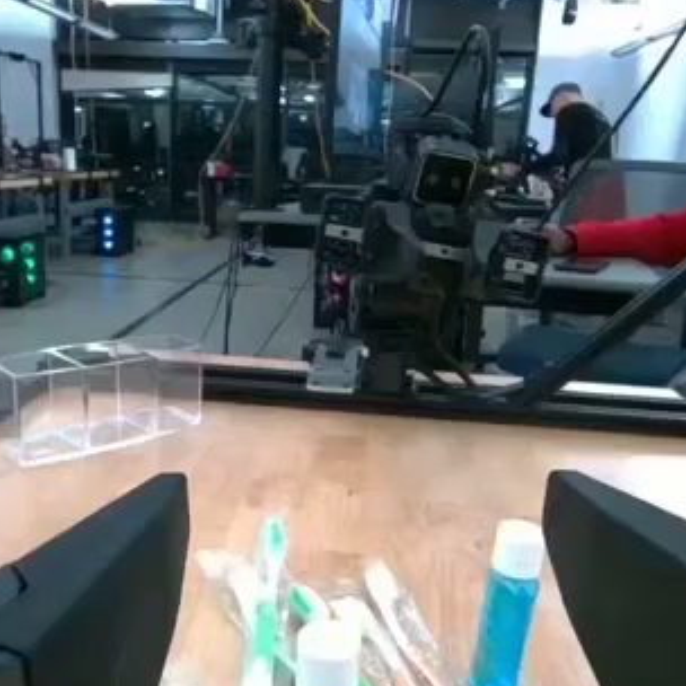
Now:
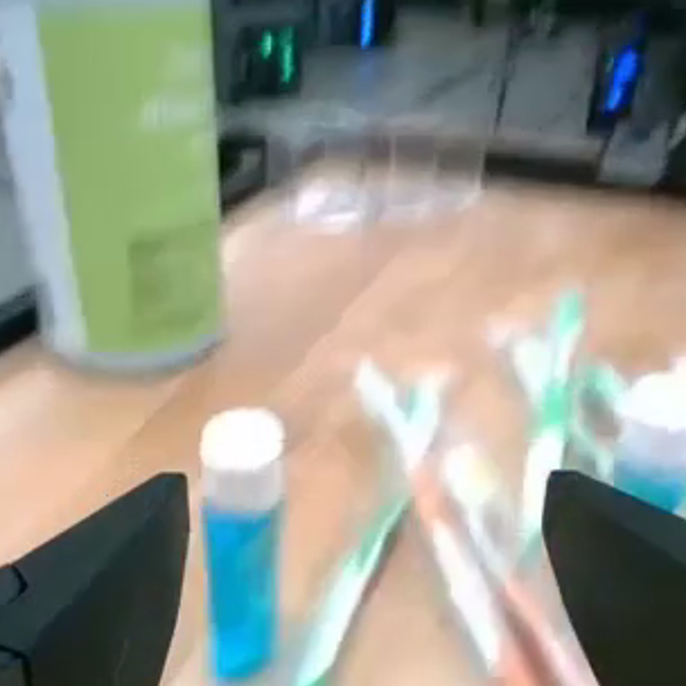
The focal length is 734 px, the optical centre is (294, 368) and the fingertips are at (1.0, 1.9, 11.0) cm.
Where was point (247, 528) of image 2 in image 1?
out of view
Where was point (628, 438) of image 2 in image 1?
[303, 676]
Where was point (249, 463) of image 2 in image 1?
out of view
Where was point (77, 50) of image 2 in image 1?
out of view
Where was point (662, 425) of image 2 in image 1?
[331, 658]
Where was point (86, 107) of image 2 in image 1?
out of view
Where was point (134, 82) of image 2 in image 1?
out of view
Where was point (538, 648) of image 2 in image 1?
out of view
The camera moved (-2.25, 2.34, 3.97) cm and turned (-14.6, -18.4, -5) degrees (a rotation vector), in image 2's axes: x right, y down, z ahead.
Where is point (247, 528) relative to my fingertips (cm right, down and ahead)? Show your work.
In image 1: out of view, so can't triangulate
Depth ≈ 20.5 cm
Right of the camera = (x − centre x) × depth / focal length = (247 − 294) × 20.5 / 734 = -1.3 cm
Down from the camera = (y − centre y) × depth / focal length = (528 − 368) × 20.5 / 734 = 4.5 cm
Offset = (right, down, depth) − fingertips = (-1.3, 4.5, 20.5) − (1.0, 1.9, 11.0) = (-2.3, 2.6, 9.5) cm
If I closed now, would that point be between the fingertips? no
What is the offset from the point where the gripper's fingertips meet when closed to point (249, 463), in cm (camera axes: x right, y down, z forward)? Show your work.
In image 1: out of view, so can't triangulate
Depth ≈ 19.6 cm
Right of the camera = (x − centre x) × depth / focal length = (249 − 294) × 19.6 / 734 = -1.2 cm
Down from the camera = (y − centre y) × depth / focal length = (463 − 368) × 19.6 / 734 = 2.5 cm
Offset = (right, down, depth) − fingertips = (-1.2, 2.5, 19.6) − (1.0, 1.9, 11.0) = (-2.2, 0.6, 8.6) cm
If I closed now, would that point be between the fingertips? no
